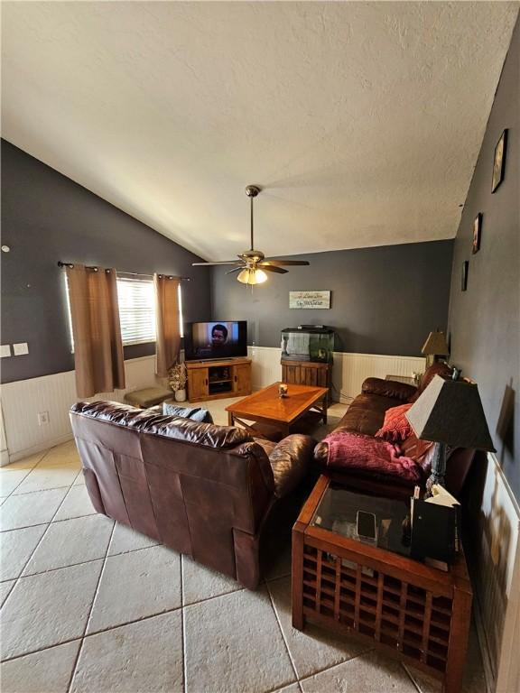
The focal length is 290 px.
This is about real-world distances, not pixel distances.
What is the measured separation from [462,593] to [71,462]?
3082 millimetres

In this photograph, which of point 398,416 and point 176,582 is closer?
point 176,582

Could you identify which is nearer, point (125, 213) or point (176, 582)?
point (176, 582)

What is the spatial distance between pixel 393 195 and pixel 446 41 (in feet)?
4.88

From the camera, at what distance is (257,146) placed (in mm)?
2244

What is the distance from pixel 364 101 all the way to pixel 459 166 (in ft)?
3.46

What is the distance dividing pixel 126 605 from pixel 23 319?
106 inches

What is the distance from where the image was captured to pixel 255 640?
4.12 ft

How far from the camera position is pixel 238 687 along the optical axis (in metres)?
1.10

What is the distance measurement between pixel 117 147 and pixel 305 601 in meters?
3.45

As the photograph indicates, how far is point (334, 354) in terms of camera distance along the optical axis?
4.46 meters

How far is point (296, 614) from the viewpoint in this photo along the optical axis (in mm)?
1285

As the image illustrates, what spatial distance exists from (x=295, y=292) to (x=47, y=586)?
4.14m

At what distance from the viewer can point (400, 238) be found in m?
3.76

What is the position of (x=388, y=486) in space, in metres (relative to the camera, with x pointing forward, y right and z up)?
(1.48, 0.66, -0.72)

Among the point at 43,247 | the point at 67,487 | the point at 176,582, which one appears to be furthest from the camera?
the point at 43,247

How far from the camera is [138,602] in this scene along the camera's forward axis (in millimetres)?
1421

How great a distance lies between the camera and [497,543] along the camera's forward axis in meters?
1.12

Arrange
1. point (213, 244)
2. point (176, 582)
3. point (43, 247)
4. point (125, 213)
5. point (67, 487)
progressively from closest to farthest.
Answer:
point (176, 582) → point (67, 487) → point (43, 247) → point (125, 213) → point (213, 244)

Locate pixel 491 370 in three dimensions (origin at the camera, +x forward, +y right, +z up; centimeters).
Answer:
(146, 116, -12)

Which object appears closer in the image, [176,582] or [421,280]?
[176,582]

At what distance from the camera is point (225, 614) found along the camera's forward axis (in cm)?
135

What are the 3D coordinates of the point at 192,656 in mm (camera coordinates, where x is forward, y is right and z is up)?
(1196, -278, -1280)
